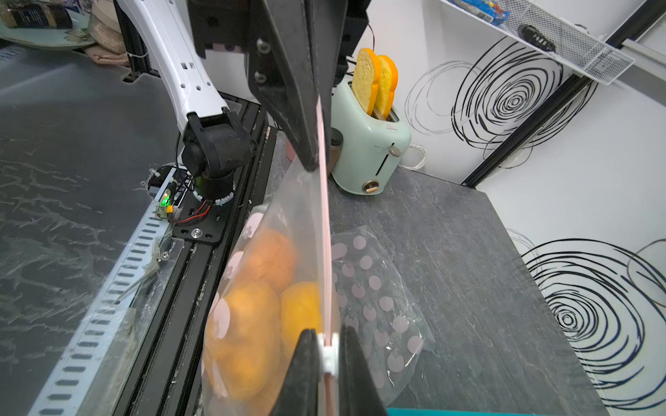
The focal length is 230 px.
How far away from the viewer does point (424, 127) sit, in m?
Point (424, 127) sits about 0.682 metres away.
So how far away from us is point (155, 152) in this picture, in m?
0.433 metres from the camera.
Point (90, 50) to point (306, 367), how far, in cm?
Best guess: 77.6 centimetres.
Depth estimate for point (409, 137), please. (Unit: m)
Somewhere near 0.464 metres.
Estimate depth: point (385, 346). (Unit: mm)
Depth: 369 millimetres.
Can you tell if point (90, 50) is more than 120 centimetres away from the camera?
No.
